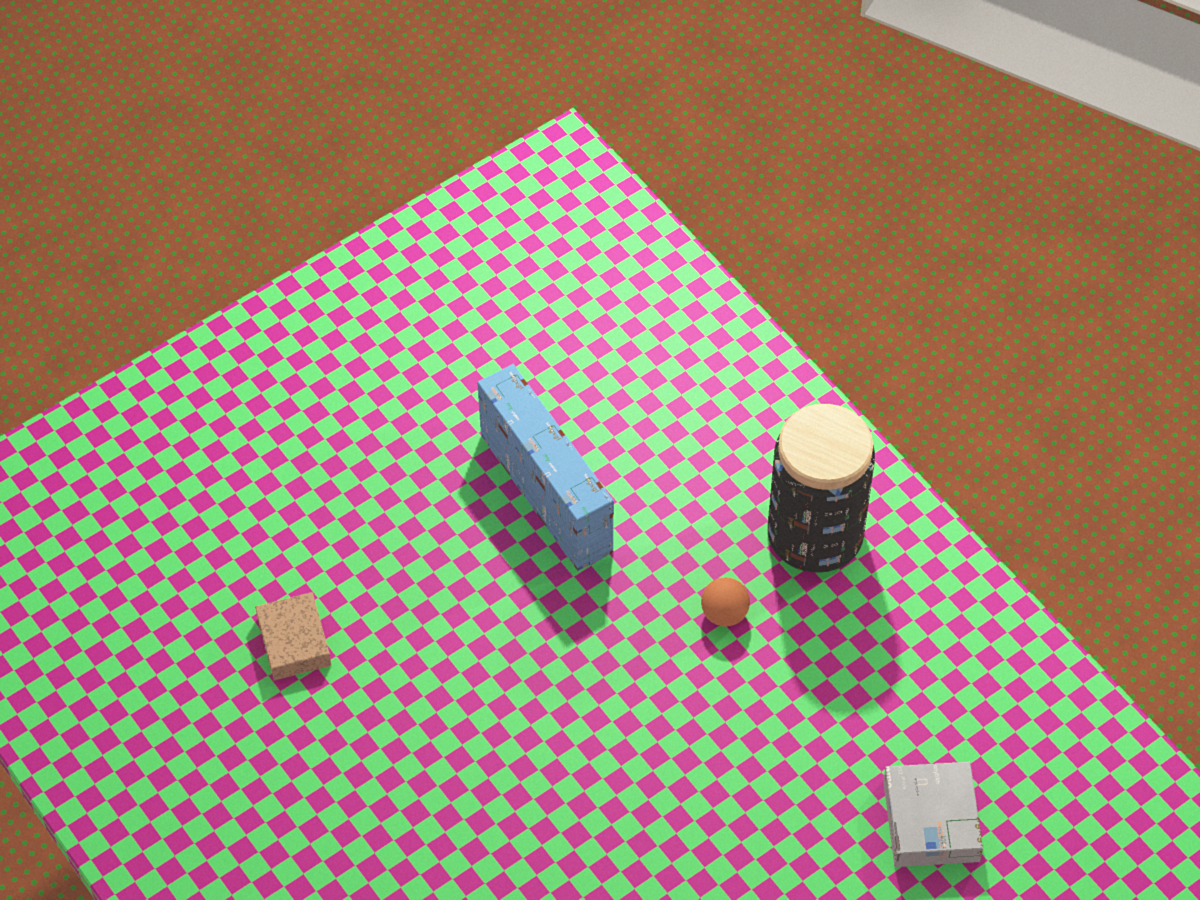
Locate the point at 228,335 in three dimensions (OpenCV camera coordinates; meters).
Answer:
(-0.347, -0.107, 2.670)

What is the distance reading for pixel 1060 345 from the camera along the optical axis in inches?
138.13

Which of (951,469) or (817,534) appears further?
(951,469)

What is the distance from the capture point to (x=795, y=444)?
242.1 cm

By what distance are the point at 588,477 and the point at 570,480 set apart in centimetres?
1.6

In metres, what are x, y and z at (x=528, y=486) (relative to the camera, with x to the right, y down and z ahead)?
(-0.064, 0.033, 2.545)

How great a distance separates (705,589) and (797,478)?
0.465ft

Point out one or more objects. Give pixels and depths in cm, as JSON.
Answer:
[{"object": "box", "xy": [293, 636], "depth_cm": 247.1}]

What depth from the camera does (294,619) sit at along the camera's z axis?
2.48 metres

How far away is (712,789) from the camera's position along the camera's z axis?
2416 millimetres

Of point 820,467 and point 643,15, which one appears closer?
point 820,467

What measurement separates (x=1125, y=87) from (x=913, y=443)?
628 mm

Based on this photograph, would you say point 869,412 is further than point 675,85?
No

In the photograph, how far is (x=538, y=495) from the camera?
252.9cm

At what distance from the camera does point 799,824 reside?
7.868 ft

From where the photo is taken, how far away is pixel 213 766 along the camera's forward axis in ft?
7.97

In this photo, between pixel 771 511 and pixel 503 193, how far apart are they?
1.530 ft

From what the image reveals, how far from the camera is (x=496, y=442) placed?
2.57 metres
